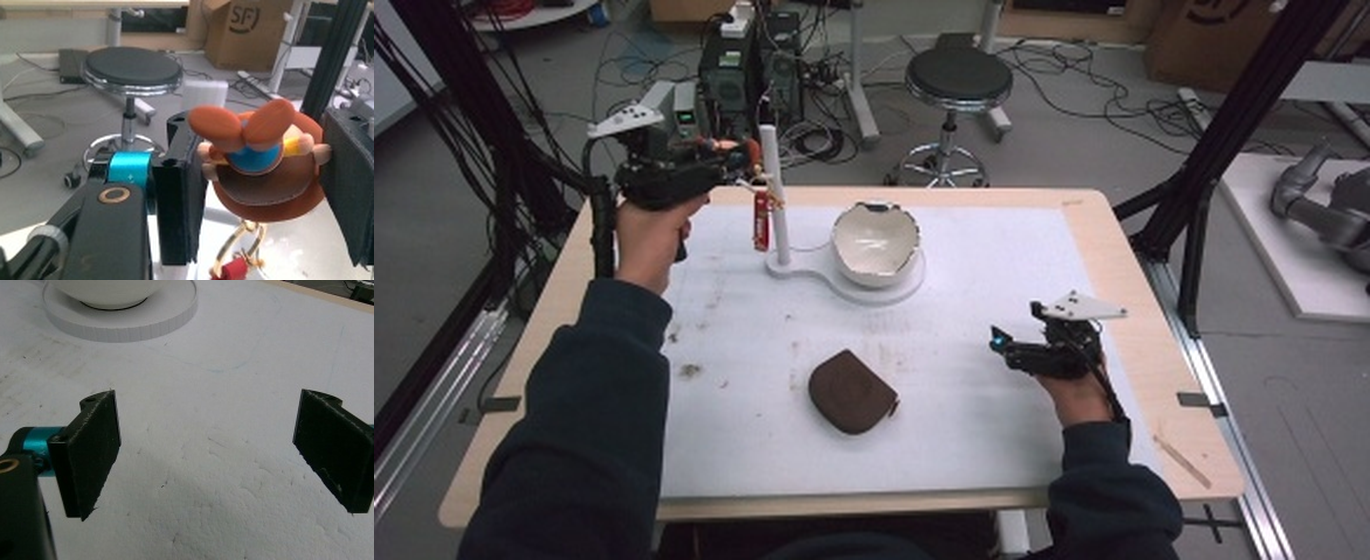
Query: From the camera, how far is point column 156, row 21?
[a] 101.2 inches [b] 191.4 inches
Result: [a]
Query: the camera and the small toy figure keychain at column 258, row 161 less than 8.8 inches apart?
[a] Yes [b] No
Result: [a]
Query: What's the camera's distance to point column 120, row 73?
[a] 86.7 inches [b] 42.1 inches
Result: [b]
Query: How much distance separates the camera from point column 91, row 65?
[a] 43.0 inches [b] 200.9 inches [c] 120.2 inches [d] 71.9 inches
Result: [a]
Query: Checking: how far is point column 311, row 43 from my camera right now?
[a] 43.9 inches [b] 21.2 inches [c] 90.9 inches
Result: [c]
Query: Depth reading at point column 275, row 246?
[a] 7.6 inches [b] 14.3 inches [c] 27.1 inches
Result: [b]
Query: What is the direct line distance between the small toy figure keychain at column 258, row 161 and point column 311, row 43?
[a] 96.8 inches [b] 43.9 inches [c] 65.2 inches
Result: [a]
